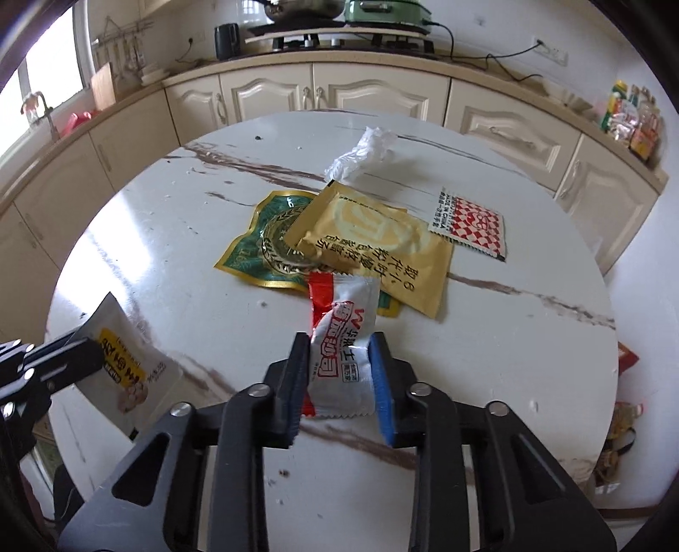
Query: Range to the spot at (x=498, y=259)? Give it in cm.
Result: Roughly 16.7 cm from the viewpoint.
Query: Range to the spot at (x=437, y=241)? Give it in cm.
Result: Roughly 17.4 cm from the viewpoint.
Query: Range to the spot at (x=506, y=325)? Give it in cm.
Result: Roughly 13.5 cm from the viewpoint.
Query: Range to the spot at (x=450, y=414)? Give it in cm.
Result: Roughly 6.5 cm from the viewpoint.
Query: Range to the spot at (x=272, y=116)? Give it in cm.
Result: Roughly 35.3 cm from the viewpoint.
